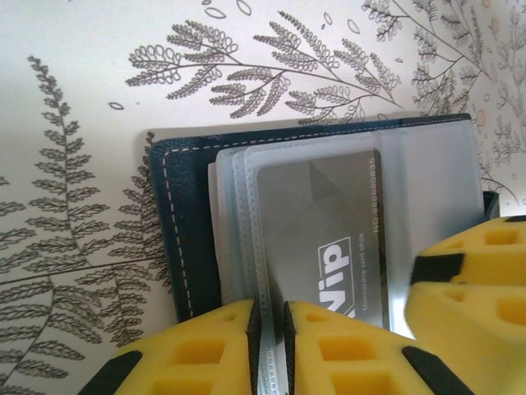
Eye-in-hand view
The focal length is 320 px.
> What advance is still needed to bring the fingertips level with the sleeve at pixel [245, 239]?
Approximately 0.2 in.
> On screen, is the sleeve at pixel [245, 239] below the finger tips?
No.
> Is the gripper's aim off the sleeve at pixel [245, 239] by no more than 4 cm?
yes
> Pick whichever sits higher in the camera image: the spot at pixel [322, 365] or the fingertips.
The fingertips.
